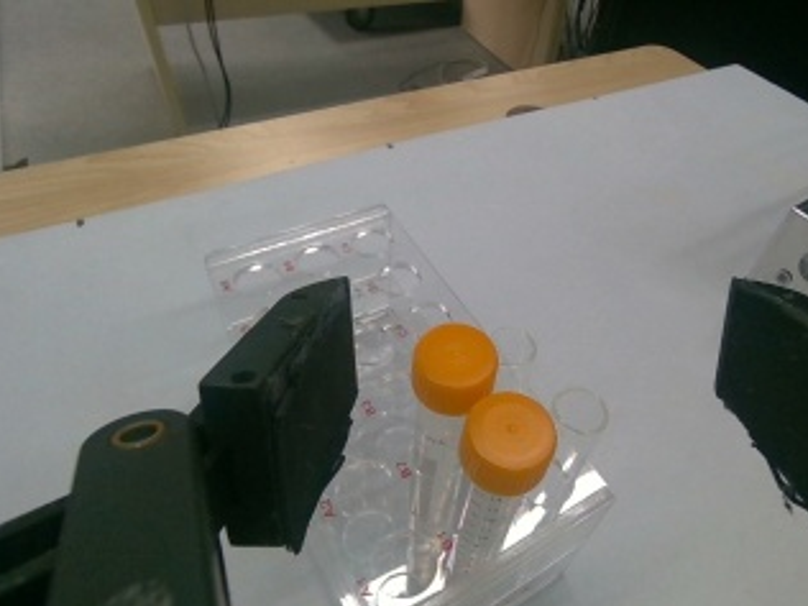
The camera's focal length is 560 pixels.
Measured across, the orange cap near (510, 433) comes to 0.8 inches.
Looking through the camera, the orange cap near (510, 433) is about 4.7 inches away.
